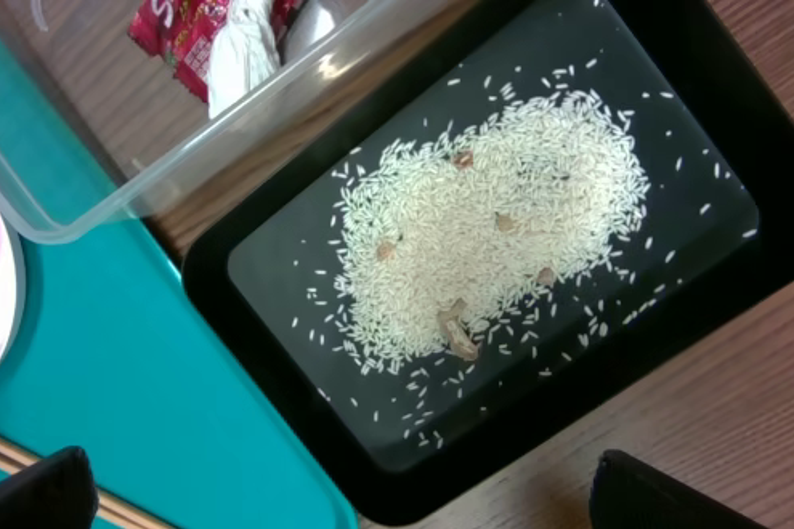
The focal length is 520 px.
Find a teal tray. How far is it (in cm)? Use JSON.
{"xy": [117, 382], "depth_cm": 32.5}
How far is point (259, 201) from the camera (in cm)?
28.3
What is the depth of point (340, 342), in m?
0.304
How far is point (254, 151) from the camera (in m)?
0.298
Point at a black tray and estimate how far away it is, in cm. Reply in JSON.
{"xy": [400, 478], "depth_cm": 30.8}
